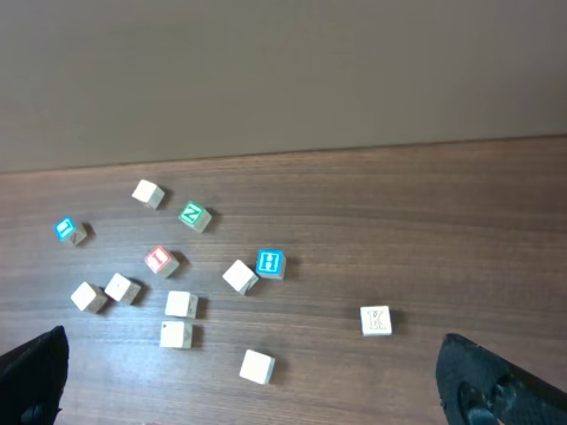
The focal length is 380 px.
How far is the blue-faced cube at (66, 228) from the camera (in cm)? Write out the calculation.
Real span ≈ 4.4 cm
Opposite edges: (59, 221), (80, 242)
Span in the image = √((80 − 59)² + (242 − 221)²) = 30 px
Depth = focal length × real span ÷ span in the image = 380 × 4.4 ÷ 30 = 55.7 cm
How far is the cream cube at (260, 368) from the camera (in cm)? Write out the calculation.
Real span ≈ 3.5 cm
Opposite edges: (242, 362), (271, 372)
Span in the image = √((271 − 242)² + (372 − 362)²) = 31 px
Depth = focal length × real span ÷ span in the image = 380 × 3.5 ÷ 31 = 42.9 cm
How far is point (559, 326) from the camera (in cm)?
40.1
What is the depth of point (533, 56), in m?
0.38
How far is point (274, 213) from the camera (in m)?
0.53
